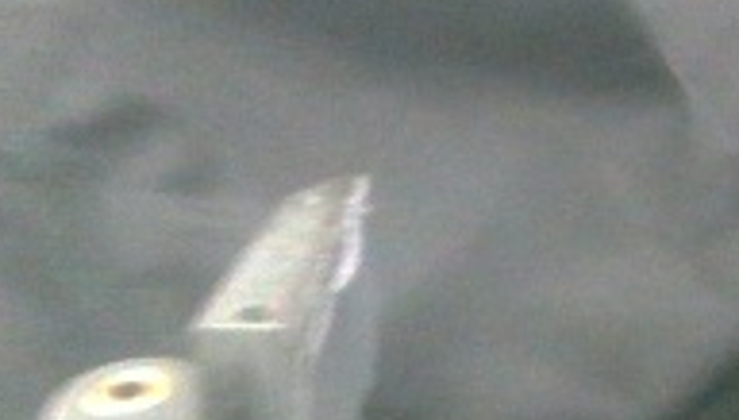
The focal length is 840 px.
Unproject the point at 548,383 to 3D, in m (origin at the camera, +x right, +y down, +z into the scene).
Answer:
(0.027, 0.026, 0.123)

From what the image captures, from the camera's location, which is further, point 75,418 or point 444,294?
point 444,294

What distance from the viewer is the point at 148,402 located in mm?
69

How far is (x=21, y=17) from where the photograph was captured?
17.1 cm

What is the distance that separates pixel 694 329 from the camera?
5.22 inches

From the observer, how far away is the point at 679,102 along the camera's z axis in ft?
0.558

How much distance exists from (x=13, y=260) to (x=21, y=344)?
0.016 meters

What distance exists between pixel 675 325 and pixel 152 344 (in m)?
0.082

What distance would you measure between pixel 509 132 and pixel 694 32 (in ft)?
0.177

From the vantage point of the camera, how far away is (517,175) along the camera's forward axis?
0.159m

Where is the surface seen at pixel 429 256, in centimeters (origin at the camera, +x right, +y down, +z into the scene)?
(1.1, 0.8, 14.4)

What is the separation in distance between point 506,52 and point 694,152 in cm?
4.5

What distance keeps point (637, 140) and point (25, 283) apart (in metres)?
0.113

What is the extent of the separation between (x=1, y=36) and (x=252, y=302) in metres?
0.117

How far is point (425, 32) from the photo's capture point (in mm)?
175

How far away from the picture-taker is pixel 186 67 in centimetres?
17.1

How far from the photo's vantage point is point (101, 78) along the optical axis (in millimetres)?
166

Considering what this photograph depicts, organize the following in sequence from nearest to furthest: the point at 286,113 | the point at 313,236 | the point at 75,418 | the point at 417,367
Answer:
the point at 75,418 < the point at 313,236 < the point at 417,367 < the point at 286,113

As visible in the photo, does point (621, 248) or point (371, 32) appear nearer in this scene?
point (621, 248)

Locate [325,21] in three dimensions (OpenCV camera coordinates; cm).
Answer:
(-0.9, -4.0, 17.6)

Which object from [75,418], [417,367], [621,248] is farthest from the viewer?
[621,248]

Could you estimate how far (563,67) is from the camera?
0.173 m

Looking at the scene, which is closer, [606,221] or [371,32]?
[606,221]
